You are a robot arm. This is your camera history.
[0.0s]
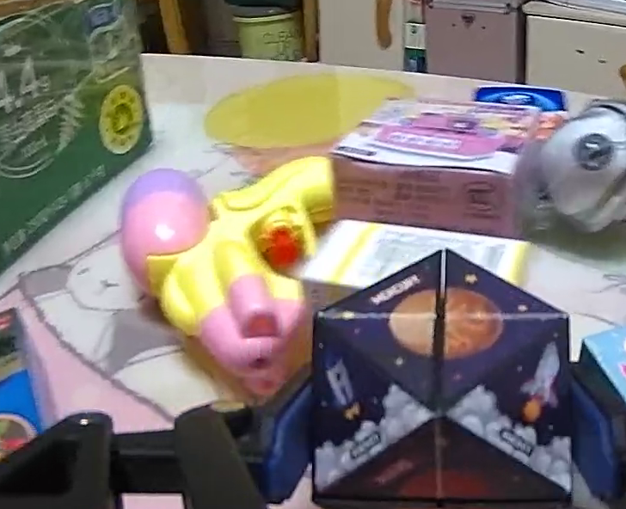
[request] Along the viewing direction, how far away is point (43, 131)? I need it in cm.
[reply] 26.8
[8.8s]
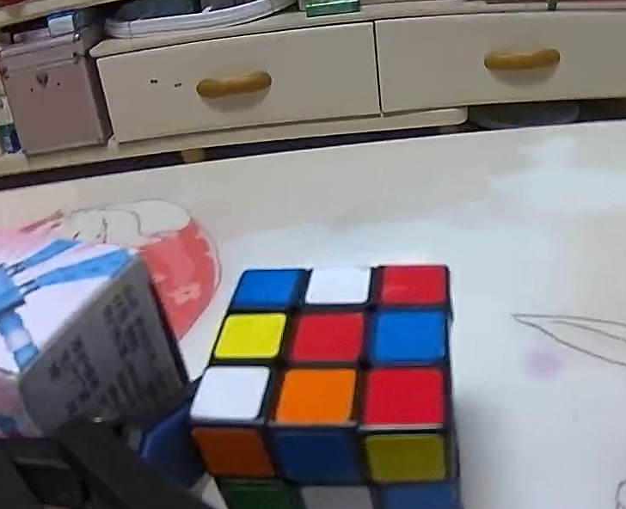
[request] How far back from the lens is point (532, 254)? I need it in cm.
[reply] 20.5
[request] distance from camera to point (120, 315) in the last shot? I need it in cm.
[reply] 11.8
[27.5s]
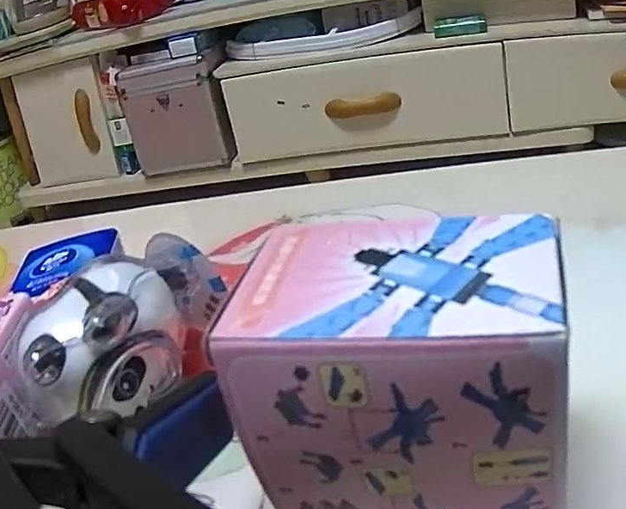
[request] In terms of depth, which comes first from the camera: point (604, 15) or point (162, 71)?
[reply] point (604, 15)
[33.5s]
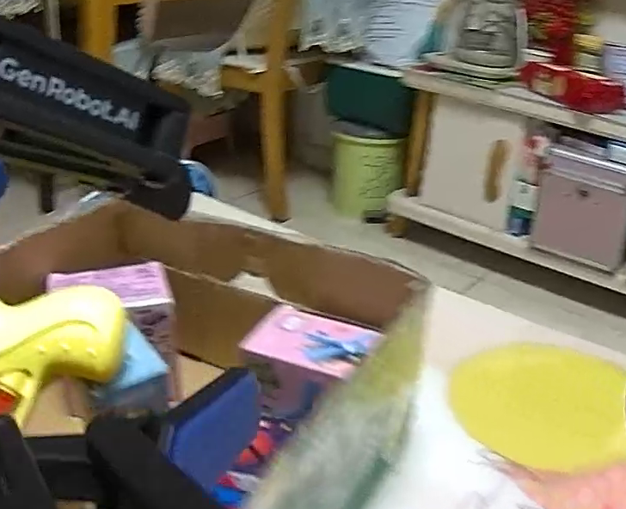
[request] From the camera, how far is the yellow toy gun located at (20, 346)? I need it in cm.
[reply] 20.8
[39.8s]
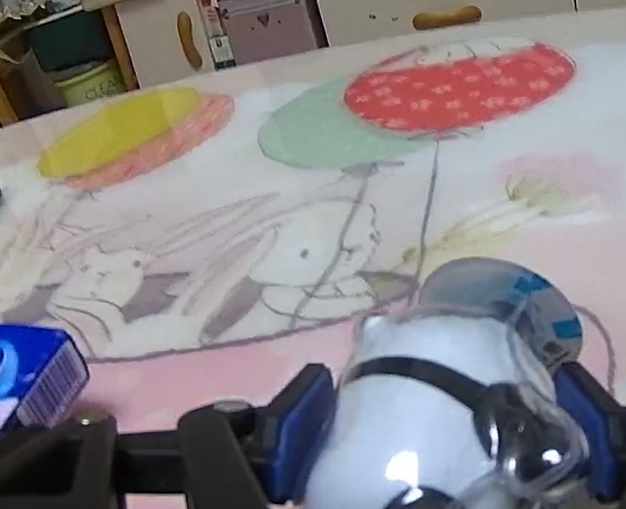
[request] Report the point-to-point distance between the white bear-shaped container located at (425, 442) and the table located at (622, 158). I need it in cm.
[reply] 17.6
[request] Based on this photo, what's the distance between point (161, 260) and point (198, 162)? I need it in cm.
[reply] 8.6
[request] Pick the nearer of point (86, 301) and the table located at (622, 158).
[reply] table located at (622, 158)
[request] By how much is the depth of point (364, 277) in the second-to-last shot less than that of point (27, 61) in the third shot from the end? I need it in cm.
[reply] 85.4
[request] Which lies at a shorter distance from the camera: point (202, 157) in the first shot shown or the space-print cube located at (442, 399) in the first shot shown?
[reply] space-print cube located at (442, 399) in the first shot shown
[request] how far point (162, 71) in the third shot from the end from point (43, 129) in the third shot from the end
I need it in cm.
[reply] 33.3
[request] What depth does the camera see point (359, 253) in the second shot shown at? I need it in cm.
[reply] 22.1
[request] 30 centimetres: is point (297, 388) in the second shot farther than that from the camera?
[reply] No
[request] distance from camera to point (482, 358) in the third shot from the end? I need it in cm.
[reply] 9.8
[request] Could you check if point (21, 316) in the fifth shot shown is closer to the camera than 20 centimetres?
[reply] No
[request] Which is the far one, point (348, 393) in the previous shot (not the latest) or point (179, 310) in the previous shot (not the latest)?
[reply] point (179, 310) in the previous shot (not the latest)
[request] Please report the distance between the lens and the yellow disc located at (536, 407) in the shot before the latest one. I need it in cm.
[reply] 33.2
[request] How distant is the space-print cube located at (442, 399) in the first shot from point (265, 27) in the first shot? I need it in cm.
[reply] 147.6
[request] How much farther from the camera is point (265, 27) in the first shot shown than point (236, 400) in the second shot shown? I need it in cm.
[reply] 134.3
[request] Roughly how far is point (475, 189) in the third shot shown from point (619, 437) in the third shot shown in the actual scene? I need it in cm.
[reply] 14.6
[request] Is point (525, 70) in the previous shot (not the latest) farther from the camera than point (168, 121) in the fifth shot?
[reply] Yes
